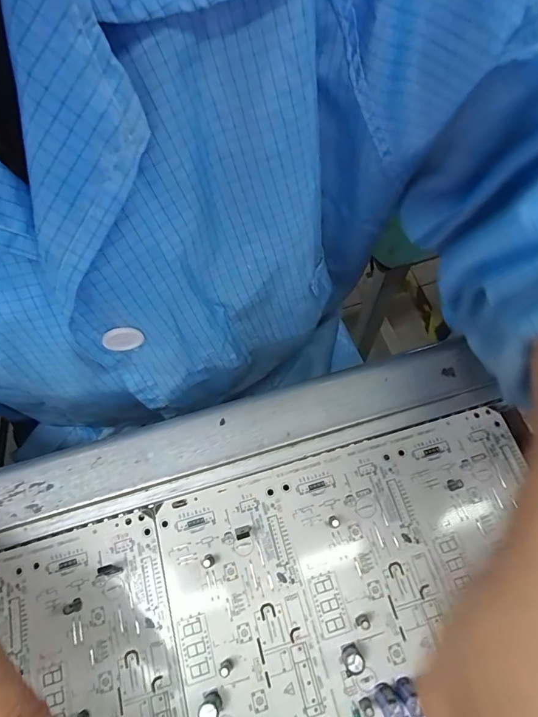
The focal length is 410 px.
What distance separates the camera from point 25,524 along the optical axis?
239 mm

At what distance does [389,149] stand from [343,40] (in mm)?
52

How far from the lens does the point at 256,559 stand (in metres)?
0.23

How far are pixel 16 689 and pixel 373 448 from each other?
20.6cm

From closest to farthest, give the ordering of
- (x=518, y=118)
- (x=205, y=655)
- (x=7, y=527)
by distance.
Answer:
(x=518, y=118), (x=205, y=655), (x=7, y=527)

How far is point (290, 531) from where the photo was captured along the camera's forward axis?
23.9 centimetres

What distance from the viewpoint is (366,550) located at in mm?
232

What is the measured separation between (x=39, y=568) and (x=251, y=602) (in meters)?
0.13

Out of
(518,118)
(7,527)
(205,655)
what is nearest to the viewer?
(518,118)

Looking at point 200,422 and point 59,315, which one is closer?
point 59,315

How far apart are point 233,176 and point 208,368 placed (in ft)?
0.38

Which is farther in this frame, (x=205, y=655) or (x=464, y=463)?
(x=464, y=463)

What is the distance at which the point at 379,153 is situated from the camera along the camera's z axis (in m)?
0.21

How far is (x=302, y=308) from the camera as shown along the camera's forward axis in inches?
10.37

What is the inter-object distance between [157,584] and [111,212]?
198 millimetres

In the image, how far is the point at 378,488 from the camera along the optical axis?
0.808 ft

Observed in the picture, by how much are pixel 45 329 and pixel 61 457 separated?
3.79 inches

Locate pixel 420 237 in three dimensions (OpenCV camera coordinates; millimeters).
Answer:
(100, -78, 269)

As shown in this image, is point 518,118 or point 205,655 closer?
point 518,118

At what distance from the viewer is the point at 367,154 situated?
0.22 metres

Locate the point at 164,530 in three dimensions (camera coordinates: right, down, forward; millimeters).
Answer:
(-63, 104, 242)

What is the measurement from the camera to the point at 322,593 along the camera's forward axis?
22.4cm

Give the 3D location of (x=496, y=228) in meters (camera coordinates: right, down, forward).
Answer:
(0.096, -0.054, 0.172)
